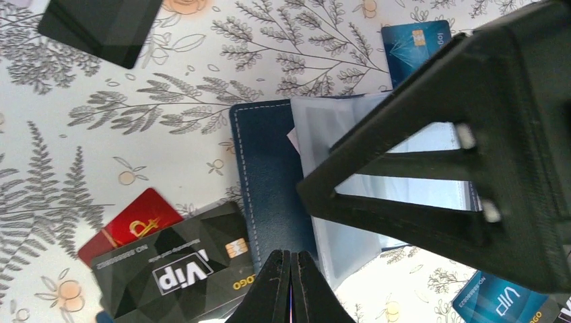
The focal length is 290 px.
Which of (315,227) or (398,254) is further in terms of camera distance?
(398,254)

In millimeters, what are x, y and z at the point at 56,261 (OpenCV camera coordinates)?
(-125, 55, 157)

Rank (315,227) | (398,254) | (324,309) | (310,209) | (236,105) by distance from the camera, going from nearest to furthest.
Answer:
(324,309) → (310,209) → (315,227) → (236,105) → (398,254)

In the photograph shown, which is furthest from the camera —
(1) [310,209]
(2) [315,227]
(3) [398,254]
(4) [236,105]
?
(3) [398,254]

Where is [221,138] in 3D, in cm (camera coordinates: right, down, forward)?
(-3.9, -1.3, 17.6)

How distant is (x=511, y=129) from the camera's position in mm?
62

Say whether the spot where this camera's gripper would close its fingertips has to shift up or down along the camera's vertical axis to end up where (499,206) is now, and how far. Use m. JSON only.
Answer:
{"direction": "up", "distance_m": 0.023}

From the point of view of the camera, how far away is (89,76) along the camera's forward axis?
0.537 ft

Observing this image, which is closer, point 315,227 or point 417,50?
point 315,227

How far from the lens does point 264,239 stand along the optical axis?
0.165 metres

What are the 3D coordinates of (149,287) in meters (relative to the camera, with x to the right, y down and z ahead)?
(-0.077, 0.071, 0.162)

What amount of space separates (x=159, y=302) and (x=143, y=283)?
0.046 ft

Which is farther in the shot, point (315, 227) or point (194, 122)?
point (194, 122)

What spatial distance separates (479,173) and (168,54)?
168 mm

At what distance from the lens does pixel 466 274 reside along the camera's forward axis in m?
0.201

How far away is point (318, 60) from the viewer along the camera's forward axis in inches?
7.41

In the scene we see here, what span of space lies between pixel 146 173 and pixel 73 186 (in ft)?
0.127

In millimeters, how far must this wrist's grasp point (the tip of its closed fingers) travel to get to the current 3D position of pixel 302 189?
32

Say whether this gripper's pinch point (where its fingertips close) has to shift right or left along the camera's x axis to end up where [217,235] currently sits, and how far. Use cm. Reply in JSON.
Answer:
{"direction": "left", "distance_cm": 4.2}

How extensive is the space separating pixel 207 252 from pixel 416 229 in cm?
11.9

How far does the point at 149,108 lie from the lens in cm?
16.9

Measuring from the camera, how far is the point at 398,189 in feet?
0.605

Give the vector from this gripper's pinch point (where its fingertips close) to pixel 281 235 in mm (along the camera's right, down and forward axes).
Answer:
(-5, 8, 71)

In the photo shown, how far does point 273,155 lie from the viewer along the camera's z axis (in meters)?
0.166

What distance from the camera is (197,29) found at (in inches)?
6.91

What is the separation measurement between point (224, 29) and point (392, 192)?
0.145 m

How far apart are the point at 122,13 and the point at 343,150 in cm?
15.8
